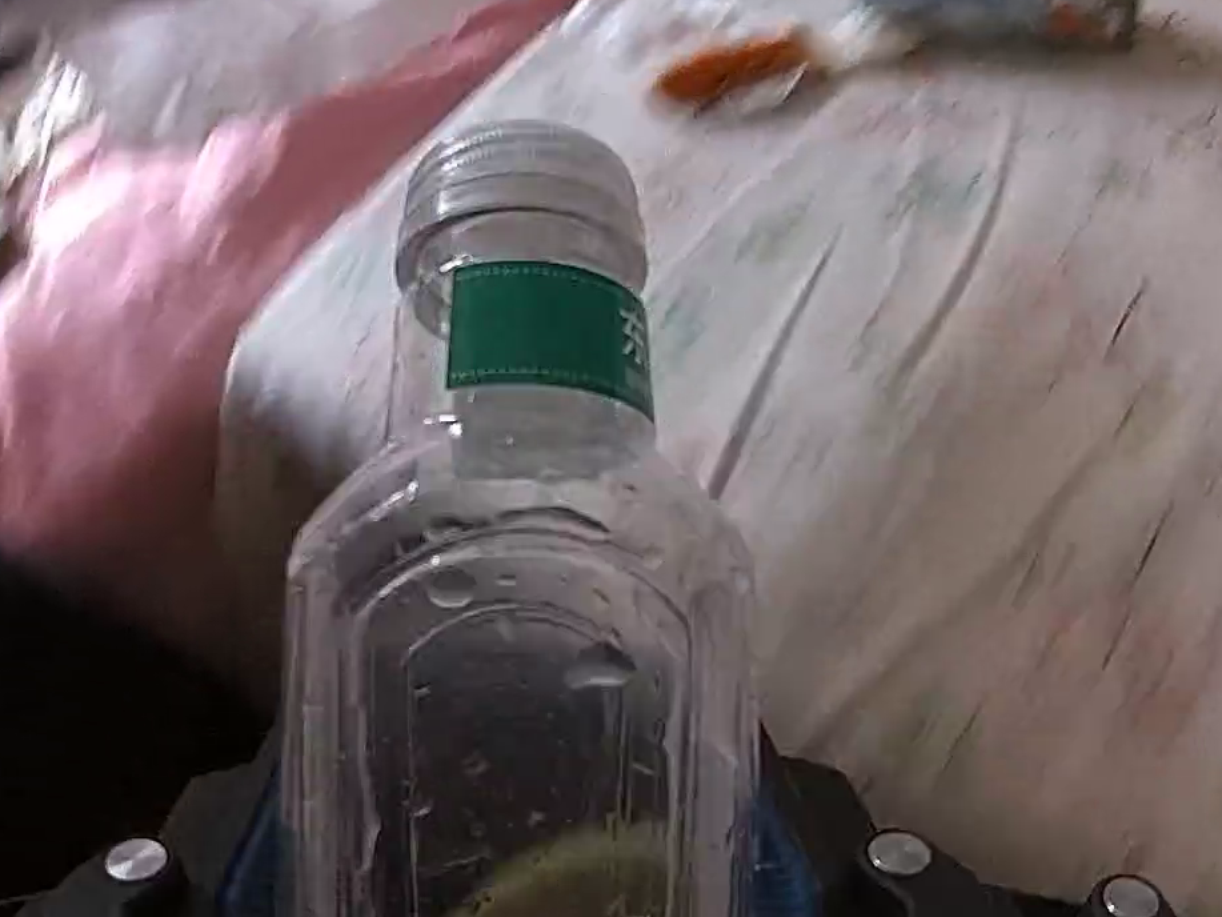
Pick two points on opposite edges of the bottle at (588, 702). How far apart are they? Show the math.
Physical size: about 5.4 cm
Opposite edges: (284, 693), (758, 708)
Size in the image = sqrt((758 - 284)^2 + (708 - 693)^2) = 474 px
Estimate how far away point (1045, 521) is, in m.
0.16
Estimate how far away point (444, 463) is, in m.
0.10
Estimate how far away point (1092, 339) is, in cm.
18.0
